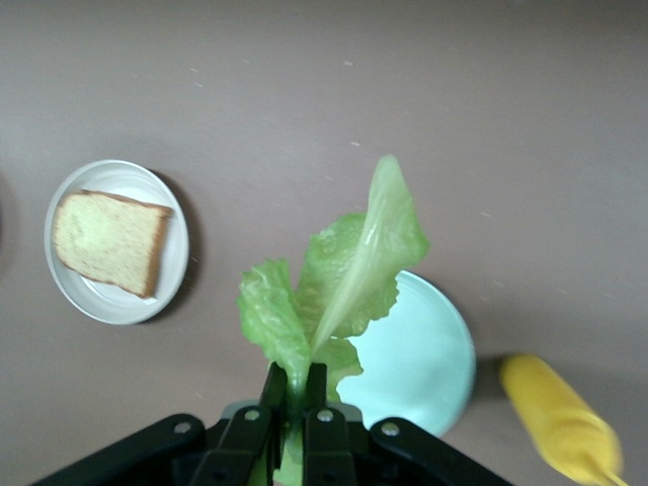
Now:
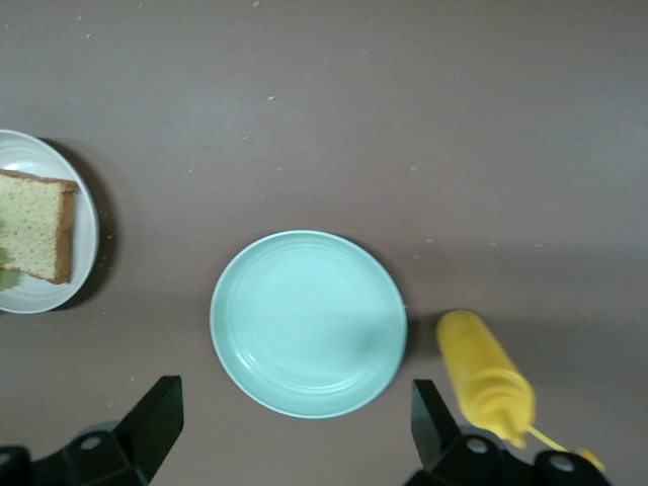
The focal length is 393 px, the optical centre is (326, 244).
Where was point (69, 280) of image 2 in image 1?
[154, 297]
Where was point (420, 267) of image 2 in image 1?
[488, 309]
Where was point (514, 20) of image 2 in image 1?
[589, 84]
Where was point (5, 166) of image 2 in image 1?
[115, 191]
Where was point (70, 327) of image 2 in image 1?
[148, 340]
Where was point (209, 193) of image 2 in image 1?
[290, 226]
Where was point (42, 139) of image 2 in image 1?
[149, 169]
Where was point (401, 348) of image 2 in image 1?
[466, 387]
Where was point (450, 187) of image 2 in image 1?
[520, 234]
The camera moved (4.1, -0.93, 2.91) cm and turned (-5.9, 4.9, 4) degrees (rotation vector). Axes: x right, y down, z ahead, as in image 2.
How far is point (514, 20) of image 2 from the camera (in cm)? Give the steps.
In image 1: (589, 84)
Lens distortion: small
Without the rotation = (589, 84) rotated by (5.9, -4.9, -4) degrees = (542, 27)
Parallax in x = 542 - 514 = 28 px
Pixels from centre = 542 - 326 = 216 px
Depth = (focal length * move right - pixels from centre * move ahead) / parallax = (393 * 4.1 - 216 * 2.91) / 28 = (1611.3 - 628.56) / 28 = 982.74 / 28 = 35.1 cm
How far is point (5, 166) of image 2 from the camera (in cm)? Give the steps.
In image 1: (115, 191)
Lens distortion: small
Without the rotation = (115, 191) rotated by (5.9, -4.9, -4) degrees = (60, 162)
Parallax in x = 60 - 5 = 55 px
Pixels from centre = 60 - 326 = -266 px
Depth = (focal length * move right - pixels from centre * move ahead) / parallax = (393 * 4.1 - (-266) * 2.91) / 55 = (1611.3 - (-774.06)) / 55 = 2385.36 / 55 = 43.4 cm
